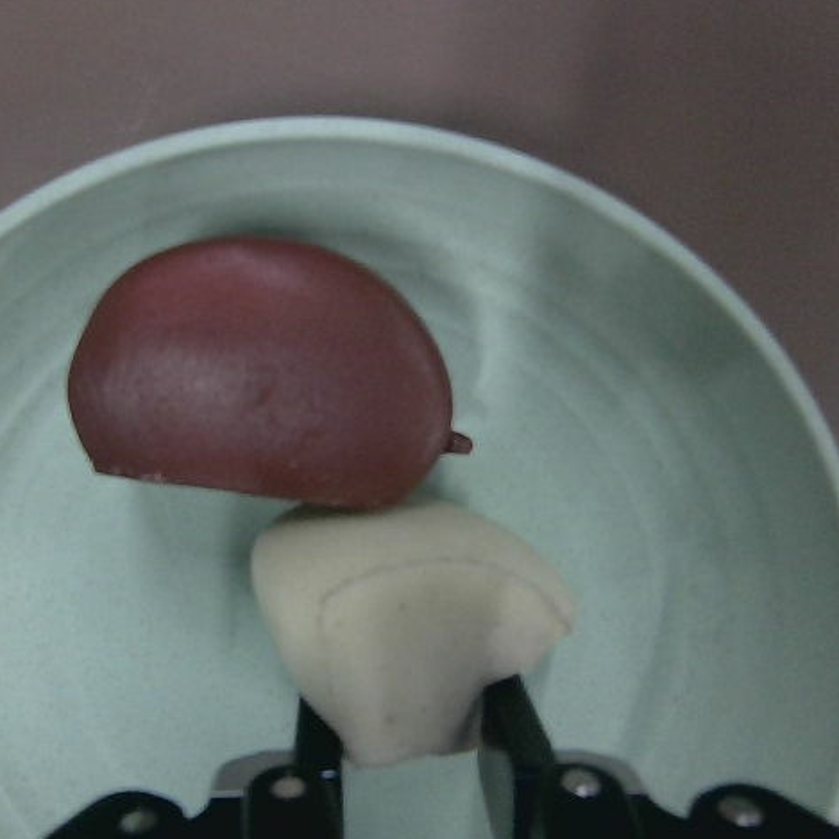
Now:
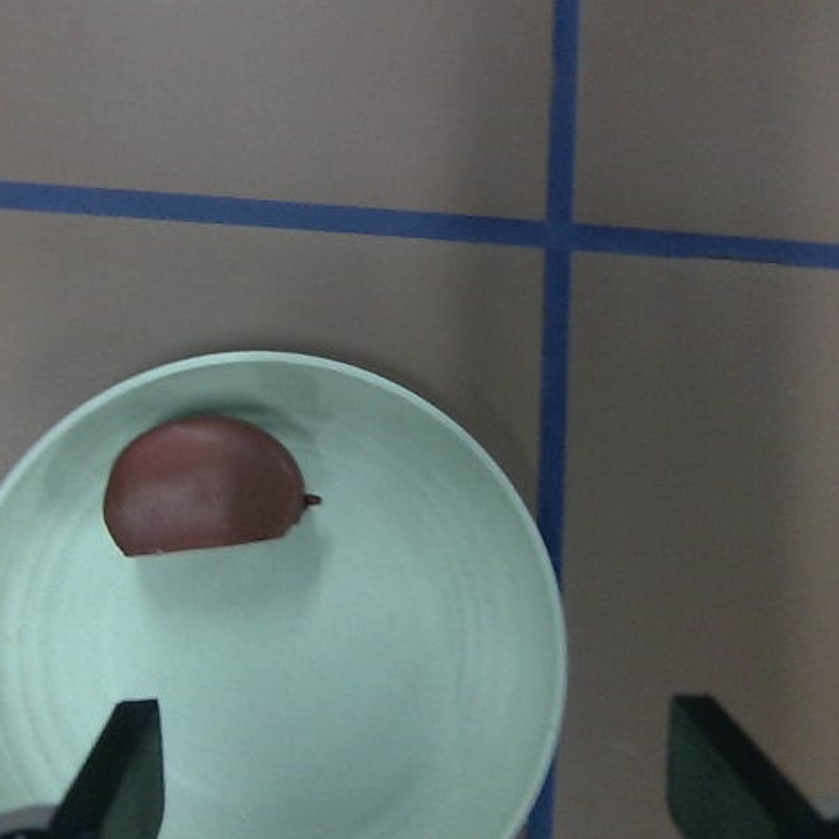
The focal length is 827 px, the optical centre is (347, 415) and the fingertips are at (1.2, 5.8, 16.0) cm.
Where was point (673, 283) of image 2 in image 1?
out of view
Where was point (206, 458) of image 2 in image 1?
[277, 325]
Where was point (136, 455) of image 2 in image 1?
[146, 291]
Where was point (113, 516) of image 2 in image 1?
[84, 397]
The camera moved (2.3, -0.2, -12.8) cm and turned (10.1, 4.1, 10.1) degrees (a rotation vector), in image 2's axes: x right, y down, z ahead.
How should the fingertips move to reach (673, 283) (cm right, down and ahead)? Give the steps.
Match in image 1: out of view, so can't triangulate
Depth ≈ 30.9 cm
Right of the camera = (x − centre x) × depth / focal length = (673 − 347) × 30.9 / 827 = 12.2 cm
Down from the camera = (y − centre y) × depth / focal length = (283 − 415) × 30.9 / 827 = -4.9 cm
Offset = (right, down, depth) − fingertips = (12.2, -4.9, 30.9) − (1.2, 5.8, 16.0) = (11.0, -10.7, 14.9) cm
Would closing now pinch that exact spot? no
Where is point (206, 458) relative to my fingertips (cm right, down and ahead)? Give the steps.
Match in image 1: (277, 325)
Lens distortion: small
Corrected for the turn = (277, 325) rotated by (-10.1, -4.1, -10.1) degrees = (215, 489)
Disparity in y = 489 − 458 = 31 px
Pixels from centre = 489 − 415 = 74 px
Depth = (focal length × move down − pixels from centre × move ahead) / disparity = (827 × (-0.2) − 74 × (-12.8)) / 31 = (-165.4 − (-947.2)) / 31 = 781.8 / 31 = 25.2 cm
Right of the camera = (x − centre x) × depth / focal length = (206 − 347) × 25.2 / 827 = -4.3 cm
Down from the camera = (y − centre y) × depth / focal length = (458 − 415) × 25.2 / 827 = 1.3 cm
Offset = (right, down, depth) − fingertips = (-4.3, 1.3, 25.2) − (1.2, 5.8, 16.0) = (-5.5, -4.5, 9.2) cm
Would closing now pinch that exact spot? no
